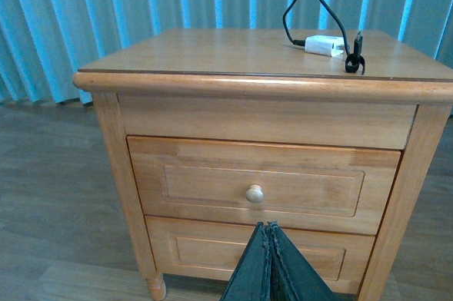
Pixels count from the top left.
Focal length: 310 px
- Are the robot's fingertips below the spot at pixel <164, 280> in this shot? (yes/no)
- no
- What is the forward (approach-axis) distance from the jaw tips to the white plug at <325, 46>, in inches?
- ~14.9 inches
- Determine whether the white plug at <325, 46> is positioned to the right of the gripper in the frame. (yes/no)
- yes
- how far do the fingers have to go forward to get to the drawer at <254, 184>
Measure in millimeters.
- ~288 millimeters
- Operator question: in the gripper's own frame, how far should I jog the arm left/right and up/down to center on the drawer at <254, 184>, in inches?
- right 0.8 inches, down 7.1 inches
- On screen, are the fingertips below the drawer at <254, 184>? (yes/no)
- yes
